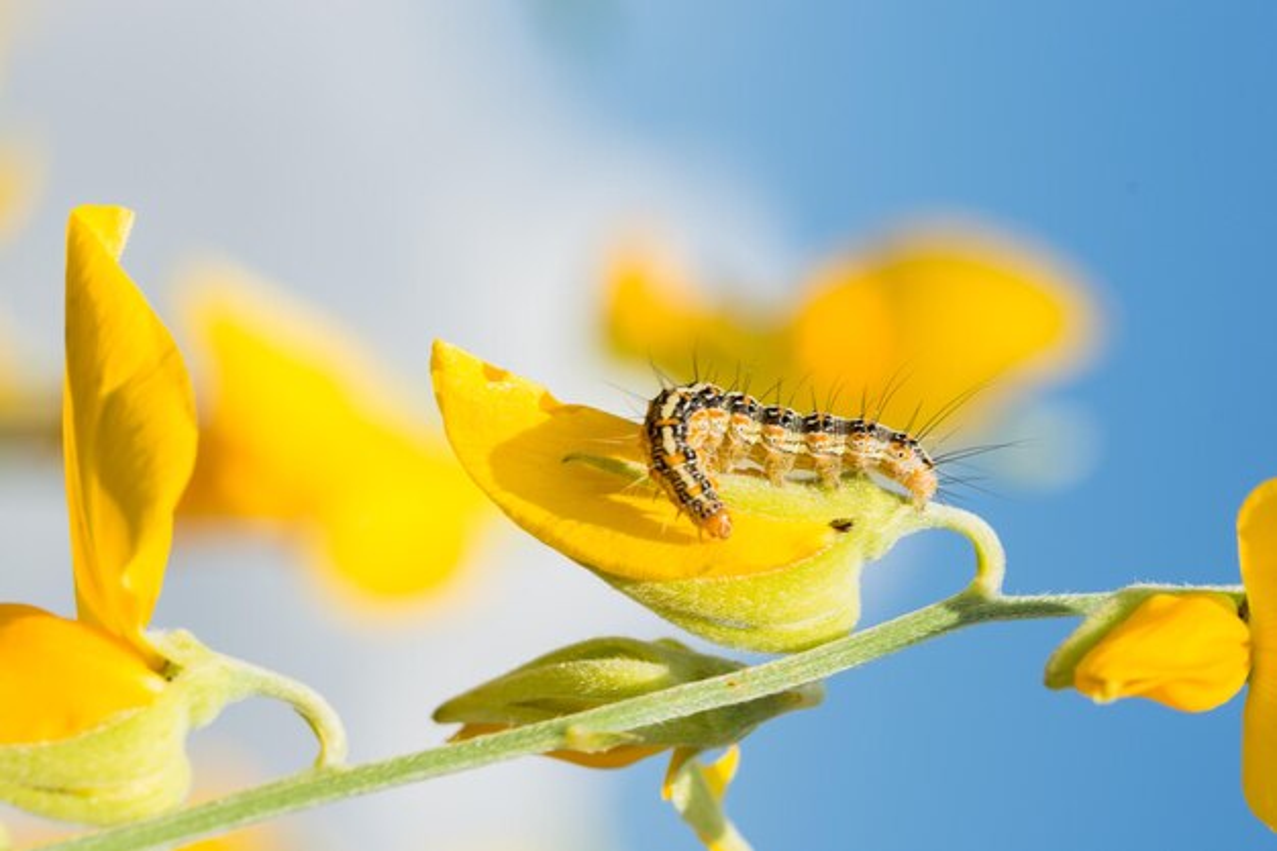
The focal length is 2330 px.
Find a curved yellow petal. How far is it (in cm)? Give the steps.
Pixel: (121, 431)
Opposite edges: (109, 207), (133, 643)
Apparent size = √((133 − 109)² + (643 − 207)²) = 437 px
Real size ≈ 1.7 cm
Distance = focal length × real size ÷ apparent size = 2330 × 1.7 ÷ 437 = 9.1 cm
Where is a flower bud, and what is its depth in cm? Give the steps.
Pixel: (610, 686)
Opposite edges: (439, 707), (819, 698)
Apparent size = √((819 − 439)² + (707 − 698)²) = 380 px
Real size ≈ 1.5 cm
Distance = focal length × real size ÷ apparent size = 2330 × 1.5 ÷ 380 = 9.2 cm
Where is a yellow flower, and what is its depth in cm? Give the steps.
Pixel: (661, 545)
Opposite edges: (445, 427), (992, 586)
Apparent size = √((992 − 445)² + (586 − 427)²) = 570 px
Real size ≈ 2.2 cm
Distance = focal length × real size ÷ apparent size = 2330 × 2.2 ÷ 570 = 9.0 cm
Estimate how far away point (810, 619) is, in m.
0.089
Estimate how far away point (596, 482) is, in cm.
9.2
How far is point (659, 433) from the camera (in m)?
0.094
